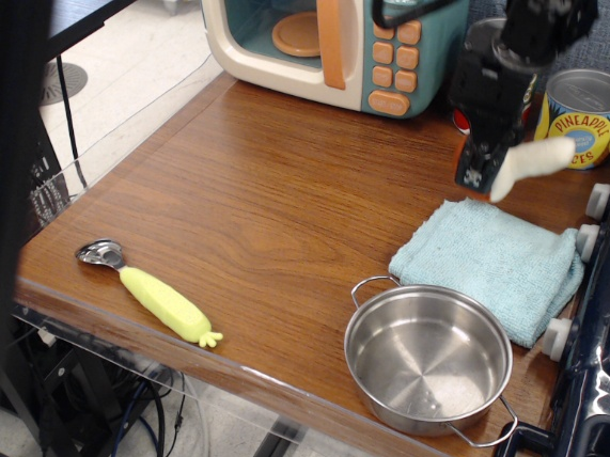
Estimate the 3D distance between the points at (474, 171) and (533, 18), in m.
0.098
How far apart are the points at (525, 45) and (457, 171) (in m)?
0.101
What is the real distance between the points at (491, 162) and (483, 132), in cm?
2.7
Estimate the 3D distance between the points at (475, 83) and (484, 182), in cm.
7.7
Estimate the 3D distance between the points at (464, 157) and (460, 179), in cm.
3.2
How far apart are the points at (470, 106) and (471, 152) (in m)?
0.030
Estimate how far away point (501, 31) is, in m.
0.393
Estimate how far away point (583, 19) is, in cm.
37.4
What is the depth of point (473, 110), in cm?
42.8
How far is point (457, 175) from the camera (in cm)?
46.1
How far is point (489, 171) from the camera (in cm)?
44.3
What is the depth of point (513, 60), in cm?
39.0
